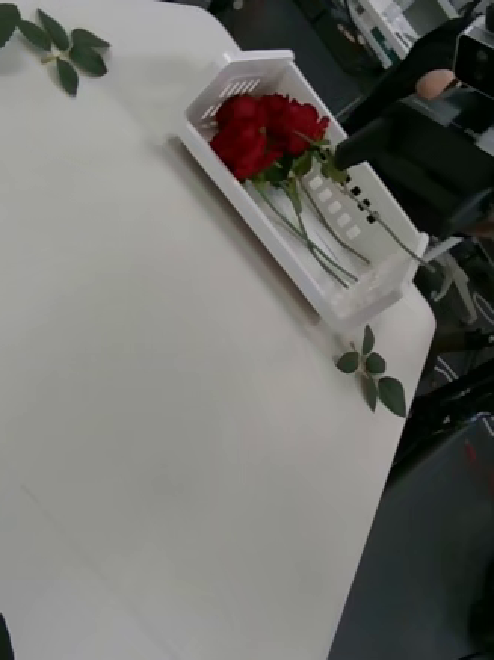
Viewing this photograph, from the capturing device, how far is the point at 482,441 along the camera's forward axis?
293.6 cm

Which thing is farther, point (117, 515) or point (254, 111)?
point (254, 111)

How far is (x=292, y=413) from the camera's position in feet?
2.133

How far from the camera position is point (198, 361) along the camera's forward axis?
582 millimetres

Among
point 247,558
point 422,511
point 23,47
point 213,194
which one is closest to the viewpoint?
point 247,558

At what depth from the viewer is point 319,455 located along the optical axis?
25.42 inches

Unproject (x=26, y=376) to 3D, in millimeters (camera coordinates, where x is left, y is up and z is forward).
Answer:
(161, -34, 442)

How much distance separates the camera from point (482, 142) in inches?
17.16

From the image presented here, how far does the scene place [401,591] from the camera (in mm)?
1874

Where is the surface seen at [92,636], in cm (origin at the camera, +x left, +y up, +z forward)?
(9.8, -19.6, 37.8)

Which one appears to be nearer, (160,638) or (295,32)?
(160,638)

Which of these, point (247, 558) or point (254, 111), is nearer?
point (247, 558)

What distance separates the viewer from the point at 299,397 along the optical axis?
675mm

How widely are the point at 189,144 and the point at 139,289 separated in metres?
0.244

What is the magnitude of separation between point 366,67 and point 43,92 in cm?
488.1

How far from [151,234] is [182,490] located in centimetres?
27.8

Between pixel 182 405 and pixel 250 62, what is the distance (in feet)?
1.587

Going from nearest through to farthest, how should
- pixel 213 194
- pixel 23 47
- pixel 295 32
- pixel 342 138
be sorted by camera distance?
1. pixel 23 47
2. pixel 213 194
3. pixel 342 138
4. pixel 295 32

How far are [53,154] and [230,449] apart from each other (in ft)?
1.090

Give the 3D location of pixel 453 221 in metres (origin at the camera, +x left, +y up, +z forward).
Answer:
(-0.157, 0.083, 0.443)

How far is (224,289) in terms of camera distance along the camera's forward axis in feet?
2.221

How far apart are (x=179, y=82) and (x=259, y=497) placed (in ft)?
1.995

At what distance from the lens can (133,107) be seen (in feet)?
2.413
